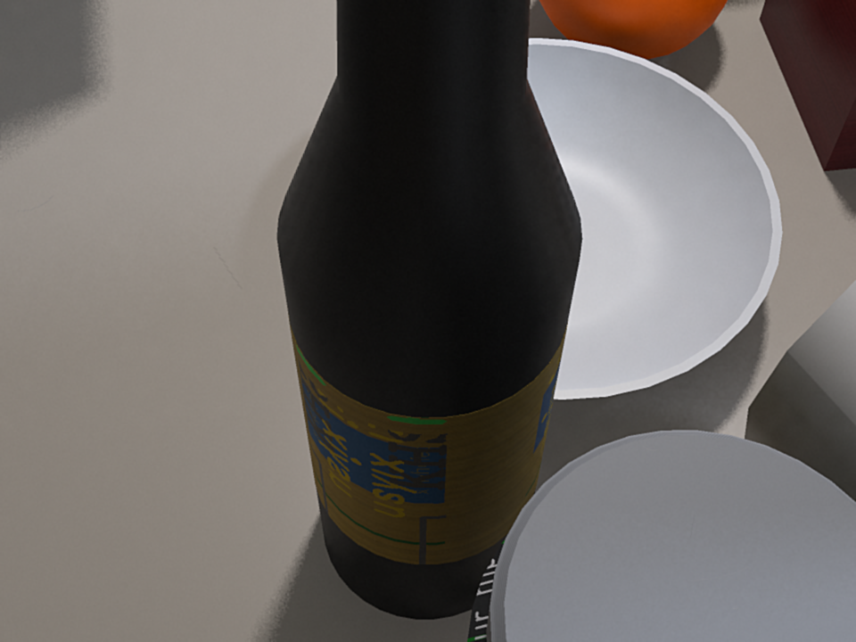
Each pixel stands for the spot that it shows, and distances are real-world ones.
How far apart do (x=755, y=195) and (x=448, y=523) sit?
170 mm

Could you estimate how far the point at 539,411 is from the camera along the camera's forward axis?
255mm

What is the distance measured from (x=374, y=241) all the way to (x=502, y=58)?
40 mm

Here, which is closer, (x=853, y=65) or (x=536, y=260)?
(x=536, y=260)

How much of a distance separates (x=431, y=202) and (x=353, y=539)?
0.422ft

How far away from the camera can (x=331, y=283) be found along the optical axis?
0.212m

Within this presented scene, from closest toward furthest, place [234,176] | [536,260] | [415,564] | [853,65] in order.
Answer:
[536,260], [415,564], [853,65], [234,176]

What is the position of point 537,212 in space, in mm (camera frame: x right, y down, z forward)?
(19, -19, 207)

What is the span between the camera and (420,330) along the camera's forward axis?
0.211m

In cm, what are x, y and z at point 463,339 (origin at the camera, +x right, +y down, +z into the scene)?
(0.6, 0.3, 21.3)

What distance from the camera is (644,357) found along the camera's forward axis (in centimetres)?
36.1

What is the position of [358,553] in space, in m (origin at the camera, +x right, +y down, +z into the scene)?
(-0.018, 0.060, 0.304)

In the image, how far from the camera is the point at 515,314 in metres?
0.214

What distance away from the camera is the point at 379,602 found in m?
0.325

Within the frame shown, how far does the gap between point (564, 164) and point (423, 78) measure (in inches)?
9.73

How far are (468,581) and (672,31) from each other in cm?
21.6

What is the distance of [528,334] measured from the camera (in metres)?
0.220

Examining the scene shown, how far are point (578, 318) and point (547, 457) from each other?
0.050 metres

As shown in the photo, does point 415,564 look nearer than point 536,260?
No

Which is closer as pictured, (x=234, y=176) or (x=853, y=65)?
(x=853, y=65)

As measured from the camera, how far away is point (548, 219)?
0.211 m

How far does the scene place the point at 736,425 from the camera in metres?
0.364

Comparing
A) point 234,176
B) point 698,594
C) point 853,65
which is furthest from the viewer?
point 234,176
